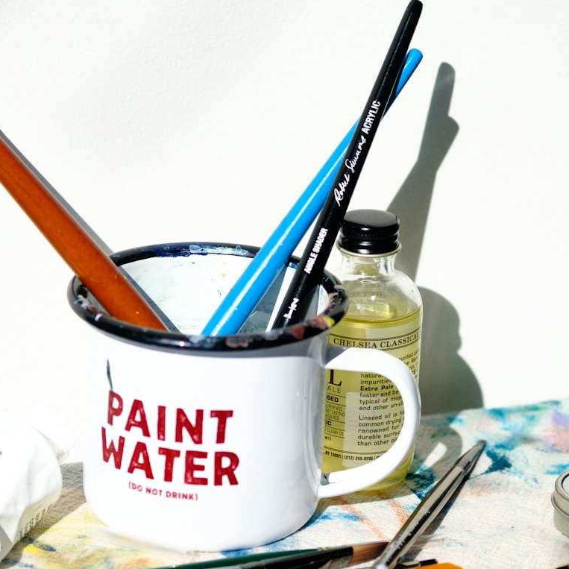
Checking: how far is the white enamel mug located at (215,410) from my camera right now in inches? Round it. Spell it out.
=> nineteen inches
Depth reading at the blue brush handle located at (286,233) in inches? Round it. Spell it out.
=> twenty-one inches
What's the depth to the brown wooden brush handle located at (13,174) in inches? Round it. Spell it out.
=> twenty inches
how far away is the glass bottle located at (370,328) from the camera in this shot
Give it in inches. Round it. Spell it out.
=> twenty-two inches
How far does the point at (11,59) lie from the point of view of this shot in inches? Round it. Spell it out.
=> twenty-two inches
What depth would a depth sensor at the camera report for the point at (415,232) in inches? Round it. Spell it out.
=> twenty-four inches
